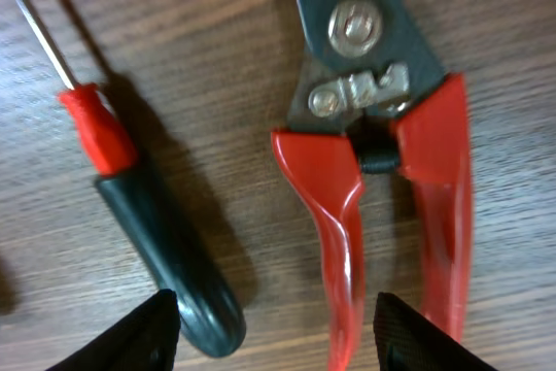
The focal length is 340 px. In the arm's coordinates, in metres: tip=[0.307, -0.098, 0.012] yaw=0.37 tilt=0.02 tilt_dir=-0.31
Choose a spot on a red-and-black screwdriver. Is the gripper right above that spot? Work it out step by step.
Red-and-black screwdriver: at (157, 226)
Where the gripper would land: (275, 249)
Gap right in the image ≈ -0.035 m
Gap up in the image ≈ 0.019 m
Image right, in the arm's axes = (cos(yaw), sin(yaw)) = (cos(0.37), sin(0.37)) = (0.932, 0.362)
Image up, in the arm's axes = (-sin(yaw), cos(yaw)) = (-0.362, 0.932)
Move = gap right * image right + gap up * image up = -0.035 * (0.932, 0.362) + 0.019 * (-0.362, 0.932) = (-0.039, 0.005) m
Goal = tip + move = (0.307, -0.098) + (-0.039, 0.005) = (0.268, -0.093) m
Length of the move = sqrt((-0.039)^2 + 0.005^2) = 0.039 m
Lined up (within 0.02 m)? 0.039 >= 0.02, so no
